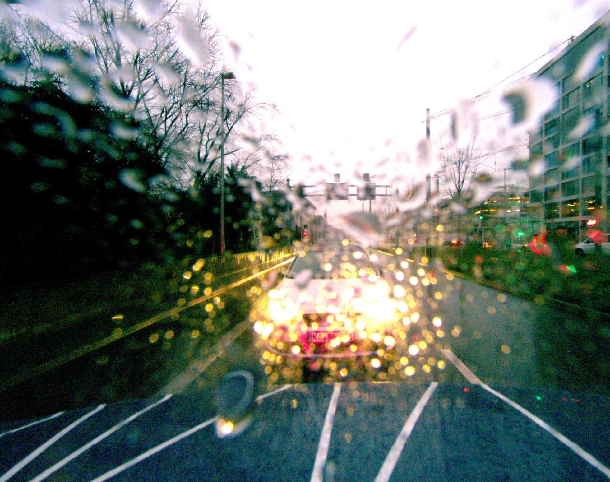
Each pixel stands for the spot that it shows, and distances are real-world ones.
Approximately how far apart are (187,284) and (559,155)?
64283mm

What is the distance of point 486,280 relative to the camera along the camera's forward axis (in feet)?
28.1

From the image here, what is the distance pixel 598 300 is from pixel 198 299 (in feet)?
32.1

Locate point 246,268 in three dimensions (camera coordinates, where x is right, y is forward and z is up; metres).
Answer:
(-2.76, 14.28, -1.35)

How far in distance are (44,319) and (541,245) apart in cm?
3352

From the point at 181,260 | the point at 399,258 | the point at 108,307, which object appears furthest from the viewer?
the point at 399,258

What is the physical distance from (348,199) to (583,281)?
21.7 meters

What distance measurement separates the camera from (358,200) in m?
28.6

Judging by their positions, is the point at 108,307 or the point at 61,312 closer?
the point at 61,312

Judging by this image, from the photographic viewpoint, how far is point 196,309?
24.9ft

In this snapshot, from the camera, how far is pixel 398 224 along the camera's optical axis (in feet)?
90.8

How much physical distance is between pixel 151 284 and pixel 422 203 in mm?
20642

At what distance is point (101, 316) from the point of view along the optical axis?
5992 mm

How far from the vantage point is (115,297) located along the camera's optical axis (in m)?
6.32

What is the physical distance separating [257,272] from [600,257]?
21.7m

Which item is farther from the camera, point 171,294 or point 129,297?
point 171,294

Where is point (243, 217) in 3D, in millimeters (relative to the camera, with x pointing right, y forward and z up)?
(-4375, 21576, 1761)

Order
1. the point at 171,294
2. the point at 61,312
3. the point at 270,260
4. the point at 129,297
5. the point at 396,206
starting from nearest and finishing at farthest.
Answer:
the point at 61,312
the point at 129,297
the point at 171,294
the point at 270,260
the point at 396,206

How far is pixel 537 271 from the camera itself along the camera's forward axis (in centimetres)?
1108

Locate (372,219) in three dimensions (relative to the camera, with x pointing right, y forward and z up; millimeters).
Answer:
(11981, 48645, 3744)

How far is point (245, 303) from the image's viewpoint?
25.6 ft

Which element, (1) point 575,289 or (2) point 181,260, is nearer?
(1) point 575,289

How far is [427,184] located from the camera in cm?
1797
